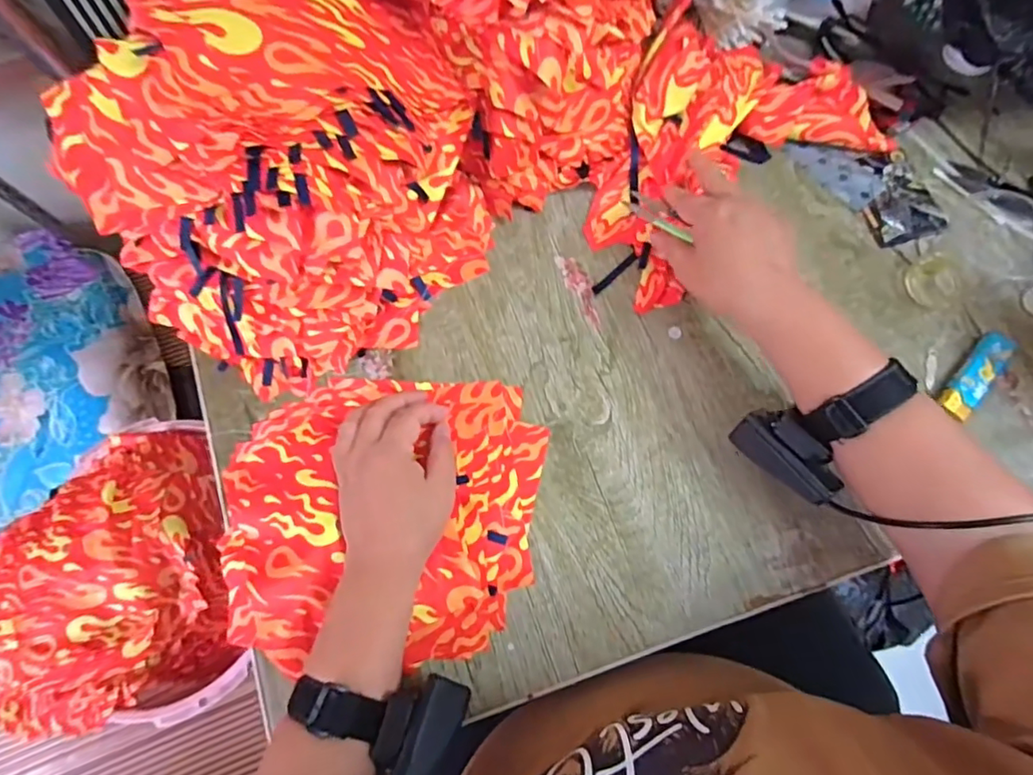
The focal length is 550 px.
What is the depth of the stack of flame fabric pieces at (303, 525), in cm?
40.7
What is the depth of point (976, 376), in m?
0.407
